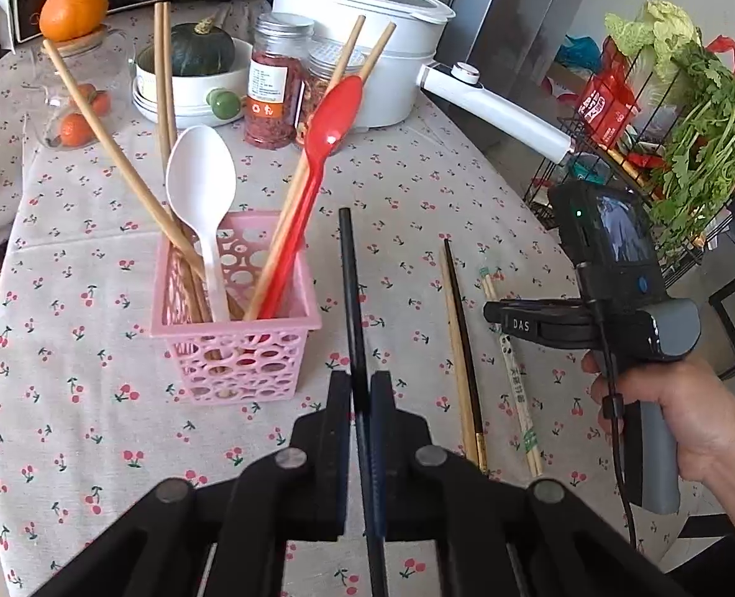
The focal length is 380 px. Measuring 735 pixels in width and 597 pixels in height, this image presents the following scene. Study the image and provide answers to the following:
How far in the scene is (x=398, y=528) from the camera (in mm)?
66

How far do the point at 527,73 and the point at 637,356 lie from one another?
3.626 feet

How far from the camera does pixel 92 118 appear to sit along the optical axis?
122 millimetres

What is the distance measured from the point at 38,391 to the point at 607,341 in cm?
36.5

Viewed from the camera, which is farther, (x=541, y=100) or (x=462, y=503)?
(x=541, y=100)

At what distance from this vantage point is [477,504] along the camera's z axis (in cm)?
6.4

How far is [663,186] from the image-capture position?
0.313 metres

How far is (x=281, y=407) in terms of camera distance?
0.794ft

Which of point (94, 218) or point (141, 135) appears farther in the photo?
point (141, 135)

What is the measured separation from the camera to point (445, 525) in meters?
0.061

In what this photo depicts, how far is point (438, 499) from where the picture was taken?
2.74 inches

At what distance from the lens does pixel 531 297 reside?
364 millimetres

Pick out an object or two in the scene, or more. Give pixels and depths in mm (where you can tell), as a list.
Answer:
- white spoon [200, 169]: 167 mm
- red spoon [336, 113]: 160 mm
- squash [201, 51]: 329 mm
- pink perforated basket [240, 343]: 174 mm
- white electric pot [364, 20]
- black chopstick [350, 281]: 146 mm

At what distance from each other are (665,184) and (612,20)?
0.754ft

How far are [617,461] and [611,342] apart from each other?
3.46 inches

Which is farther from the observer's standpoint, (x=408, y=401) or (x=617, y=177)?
(x=617, y=177)

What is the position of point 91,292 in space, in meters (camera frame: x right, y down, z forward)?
(-0.216, -0.003, 0.242)

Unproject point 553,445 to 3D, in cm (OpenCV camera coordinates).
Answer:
(15.2, 12.0, 26.8)
